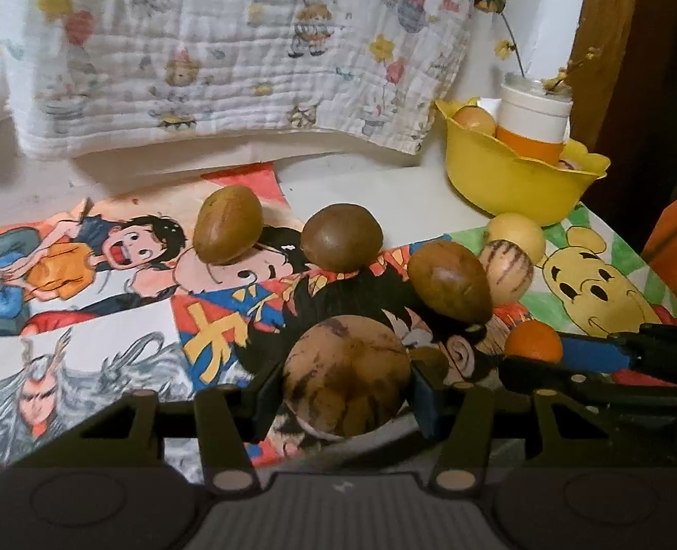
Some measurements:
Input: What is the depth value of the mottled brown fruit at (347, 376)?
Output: The depth is 12.8 centimetres.
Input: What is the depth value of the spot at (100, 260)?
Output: The depth is 28.0 centimetres.
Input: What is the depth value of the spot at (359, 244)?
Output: The depth is 29.1 centimetres.
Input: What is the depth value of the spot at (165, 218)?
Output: The depth is 33.3 centimetres.
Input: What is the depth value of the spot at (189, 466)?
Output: The depth is 17.1 centimetres.
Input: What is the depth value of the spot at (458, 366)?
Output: The depth is 24.6 centimetres.
